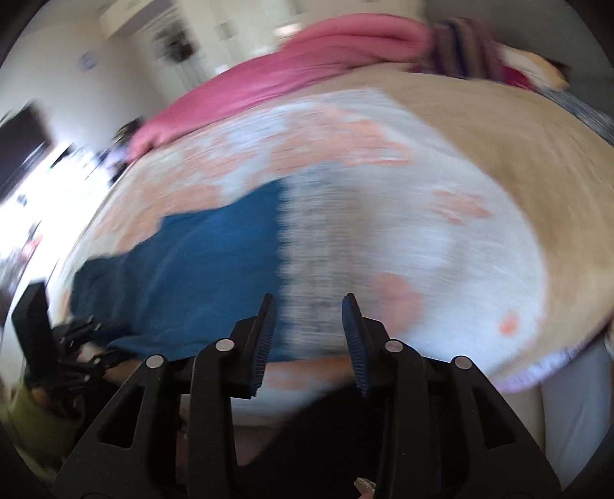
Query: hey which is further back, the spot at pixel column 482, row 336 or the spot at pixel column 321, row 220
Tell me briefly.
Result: I'd go with the spot at pixel column 321, row 220.
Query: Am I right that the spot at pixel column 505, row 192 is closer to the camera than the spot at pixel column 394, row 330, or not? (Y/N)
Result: N
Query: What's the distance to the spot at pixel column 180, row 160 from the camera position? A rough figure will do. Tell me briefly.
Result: 59cm.
